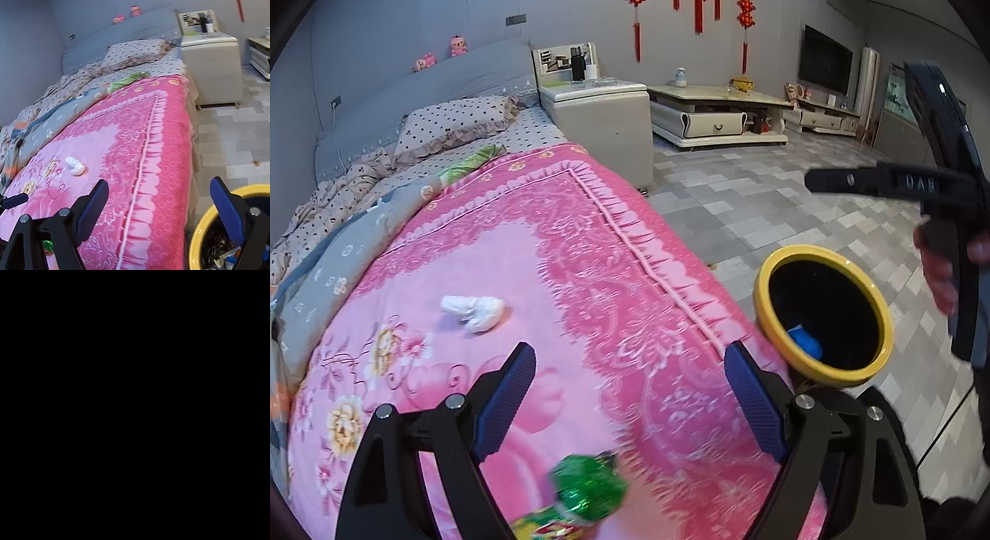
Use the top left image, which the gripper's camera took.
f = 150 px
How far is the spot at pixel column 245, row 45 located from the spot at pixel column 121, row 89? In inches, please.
My estimate is 80.5 inches.
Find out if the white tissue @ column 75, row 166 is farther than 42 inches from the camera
No.
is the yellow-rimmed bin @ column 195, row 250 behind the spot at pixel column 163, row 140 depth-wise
No.
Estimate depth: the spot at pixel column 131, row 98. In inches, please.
It's about 26.8 inches away.
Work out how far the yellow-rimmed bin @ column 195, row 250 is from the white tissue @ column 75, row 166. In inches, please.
The distance is about 15.2 inches.
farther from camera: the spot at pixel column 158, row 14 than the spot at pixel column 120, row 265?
Yes.
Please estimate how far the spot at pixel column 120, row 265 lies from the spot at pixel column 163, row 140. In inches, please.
Straight line: 12.2 inches.
